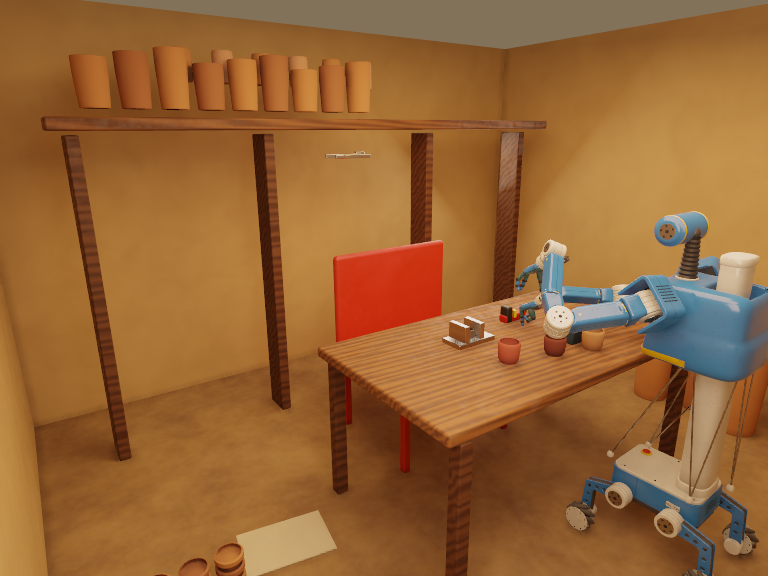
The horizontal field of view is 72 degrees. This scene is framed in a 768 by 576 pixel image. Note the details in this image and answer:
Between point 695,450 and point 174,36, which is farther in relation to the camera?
point 174,36

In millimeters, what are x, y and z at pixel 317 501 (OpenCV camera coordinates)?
(-320, 1029, 2528)

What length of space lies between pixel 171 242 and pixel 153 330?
23.45 inches

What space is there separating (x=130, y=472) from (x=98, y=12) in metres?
2.504

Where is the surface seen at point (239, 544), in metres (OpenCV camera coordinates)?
(-0.561, 0.995, 2.035)

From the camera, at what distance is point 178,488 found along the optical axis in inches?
103.46

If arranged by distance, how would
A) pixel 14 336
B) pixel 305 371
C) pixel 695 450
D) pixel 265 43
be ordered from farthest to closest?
pixel 305 371 → pixel 265 43 → pixel 14 336 → pixel 695 450

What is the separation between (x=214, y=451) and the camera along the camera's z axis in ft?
9.618

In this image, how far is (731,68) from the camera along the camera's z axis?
322.9 centimetres

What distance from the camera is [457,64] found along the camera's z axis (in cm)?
436.5

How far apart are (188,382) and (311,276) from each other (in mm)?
1164

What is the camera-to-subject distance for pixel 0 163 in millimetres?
2801

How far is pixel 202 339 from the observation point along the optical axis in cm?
366.1

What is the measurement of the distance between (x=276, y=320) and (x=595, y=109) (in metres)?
2.879

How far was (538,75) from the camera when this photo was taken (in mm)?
4384

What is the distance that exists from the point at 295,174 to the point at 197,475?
82.67 inches

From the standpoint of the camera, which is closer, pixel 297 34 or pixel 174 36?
pixel 174 36

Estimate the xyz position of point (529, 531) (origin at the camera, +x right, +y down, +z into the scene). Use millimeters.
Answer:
(646, 1081, 2329)

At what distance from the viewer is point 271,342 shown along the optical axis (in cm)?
332.1

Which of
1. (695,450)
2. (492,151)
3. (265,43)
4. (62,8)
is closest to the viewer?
(695,450)

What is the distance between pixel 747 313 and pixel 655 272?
7.384 ft

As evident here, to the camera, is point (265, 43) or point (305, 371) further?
point (305, 371)

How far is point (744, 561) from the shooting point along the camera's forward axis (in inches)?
84.98
